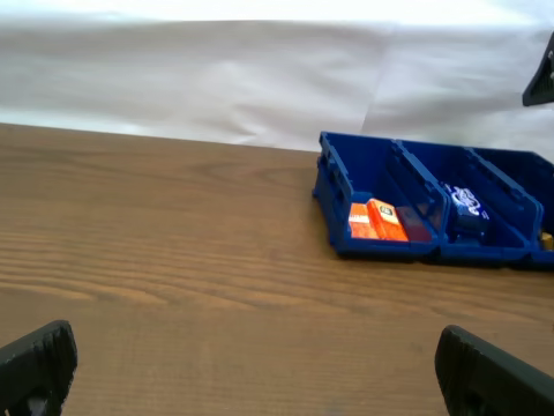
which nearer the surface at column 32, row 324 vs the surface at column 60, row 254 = The surface at column 32, row 324.
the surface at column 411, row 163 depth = 43cm.
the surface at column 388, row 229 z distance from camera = 42cm.
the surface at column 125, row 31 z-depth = 49cm.
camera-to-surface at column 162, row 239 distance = 39cm.
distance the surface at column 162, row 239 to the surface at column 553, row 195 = 46cm.
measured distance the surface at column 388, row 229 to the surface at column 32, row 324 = 35cm.
